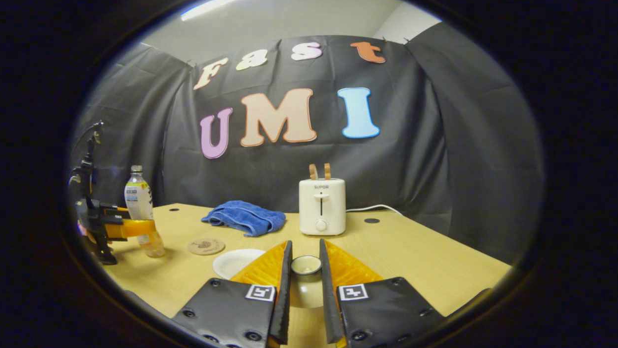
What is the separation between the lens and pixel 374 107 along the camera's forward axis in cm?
66.7

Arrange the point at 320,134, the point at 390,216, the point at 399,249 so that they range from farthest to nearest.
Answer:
the point at 320,134
the point at 390,216
the point at 399,249

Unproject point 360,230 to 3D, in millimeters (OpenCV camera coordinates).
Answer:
(162, 201, 454)

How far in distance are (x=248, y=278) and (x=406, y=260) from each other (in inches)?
11.73

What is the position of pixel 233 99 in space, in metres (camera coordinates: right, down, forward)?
(-0.432, -0.491, 0.747)

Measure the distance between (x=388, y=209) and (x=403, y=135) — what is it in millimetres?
385

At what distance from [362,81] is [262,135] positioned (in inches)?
24.54

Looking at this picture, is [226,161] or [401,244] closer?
[401,244]

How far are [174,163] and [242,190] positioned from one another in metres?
0.60

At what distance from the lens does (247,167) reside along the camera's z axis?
749 millimetres

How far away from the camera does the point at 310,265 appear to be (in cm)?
10.7

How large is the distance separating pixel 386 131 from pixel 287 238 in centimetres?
63.0

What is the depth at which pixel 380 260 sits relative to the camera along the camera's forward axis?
0.25 m

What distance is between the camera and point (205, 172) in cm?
76.3

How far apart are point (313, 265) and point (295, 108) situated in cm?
76.7

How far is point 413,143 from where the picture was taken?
1.915 ft

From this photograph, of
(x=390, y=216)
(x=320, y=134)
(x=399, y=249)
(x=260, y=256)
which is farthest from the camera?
(x=320, y=134)

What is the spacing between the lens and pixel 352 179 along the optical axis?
0.67 m

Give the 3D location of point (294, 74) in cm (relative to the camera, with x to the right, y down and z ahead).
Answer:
(-7.8, -63.5, 72.8)

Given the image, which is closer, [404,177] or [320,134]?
[404,177]

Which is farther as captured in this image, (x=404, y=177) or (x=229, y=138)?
(x=229, y=138)

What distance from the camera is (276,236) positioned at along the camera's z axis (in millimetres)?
429

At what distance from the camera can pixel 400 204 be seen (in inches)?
24.26
